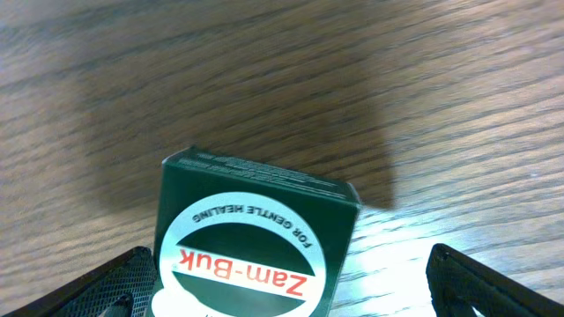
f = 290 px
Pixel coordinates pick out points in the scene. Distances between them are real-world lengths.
Checking: how far is pixel column 232, row 25 from pixel column 63, row 79?
=> ~7.1 cm
Guess how far pixel column 181, row 277 is from the lens.
=> ~9.5 cm
Guess how far pixel column 157, row 285 is from the lens.
=> ~9.6 cm
Compute the depth of pixel column 232, row 25 in camera coordinates.
=> ~10.5 cm
